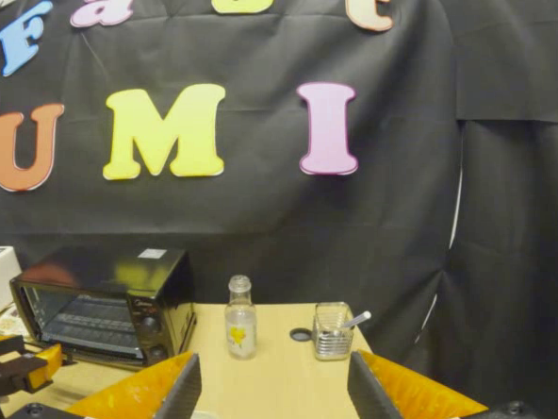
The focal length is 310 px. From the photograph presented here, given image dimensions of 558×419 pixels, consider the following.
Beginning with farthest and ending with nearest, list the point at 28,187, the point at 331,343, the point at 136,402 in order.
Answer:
the point at 28,187 > the point at 331,343 > the point at 136,402

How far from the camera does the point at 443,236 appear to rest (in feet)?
2.779

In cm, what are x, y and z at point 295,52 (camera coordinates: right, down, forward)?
(5.0, -52.3, 76.2)

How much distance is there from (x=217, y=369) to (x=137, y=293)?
0.232 m

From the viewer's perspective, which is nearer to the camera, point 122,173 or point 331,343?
point 331,343

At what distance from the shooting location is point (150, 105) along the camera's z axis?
0.734 meters

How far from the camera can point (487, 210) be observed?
0.696m

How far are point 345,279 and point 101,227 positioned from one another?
740mm

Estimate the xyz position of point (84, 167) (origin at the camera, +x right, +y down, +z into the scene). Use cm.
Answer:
(-55.4, -15.3, 72.3)

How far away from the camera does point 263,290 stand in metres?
0.845

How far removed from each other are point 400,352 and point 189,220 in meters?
0.902

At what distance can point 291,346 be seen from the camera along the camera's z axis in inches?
22.74

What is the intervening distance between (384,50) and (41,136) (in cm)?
107.7

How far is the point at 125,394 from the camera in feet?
0.275

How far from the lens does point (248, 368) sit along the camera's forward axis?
500 millimetres

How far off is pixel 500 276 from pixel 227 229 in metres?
0.776

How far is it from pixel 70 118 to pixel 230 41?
527 mm

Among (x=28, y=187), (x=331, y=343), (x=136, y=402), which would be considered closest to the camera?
(x=136, y=402)

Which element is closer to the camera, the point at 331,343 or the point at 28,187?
the point at 331,343

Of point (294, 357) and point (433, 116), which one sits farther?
point (433, 116)

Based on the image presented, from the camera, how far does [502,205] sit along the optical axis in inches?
25.18

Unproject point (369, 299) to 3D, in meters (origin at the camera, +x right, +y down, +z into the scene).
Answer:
(0.286, 0.315, 0.872)

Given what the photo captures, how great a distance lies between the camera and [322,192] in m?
0.814
